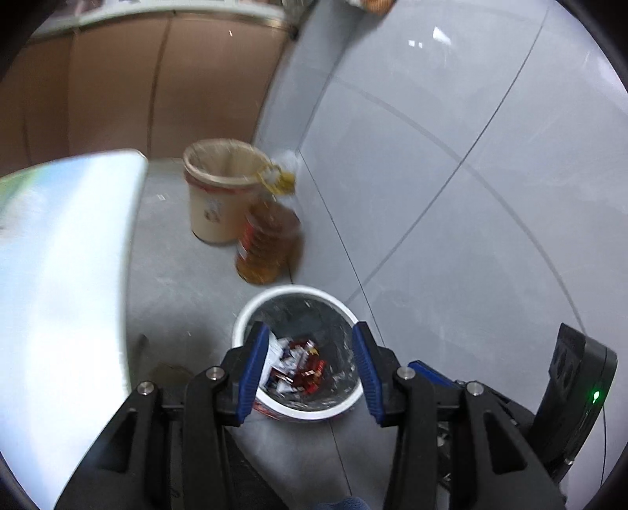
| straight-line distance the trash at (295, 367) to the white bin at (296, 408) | 0.161 m |
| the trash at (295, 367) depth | 0.476 m |
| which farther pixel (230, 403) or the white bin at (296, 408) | the white bin at (296, 408) |
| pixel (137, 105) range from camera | 0.594 m |
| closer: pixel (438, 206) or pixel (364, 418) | pixel (438, 206) |
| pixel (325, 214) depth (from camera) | 0.617 m |
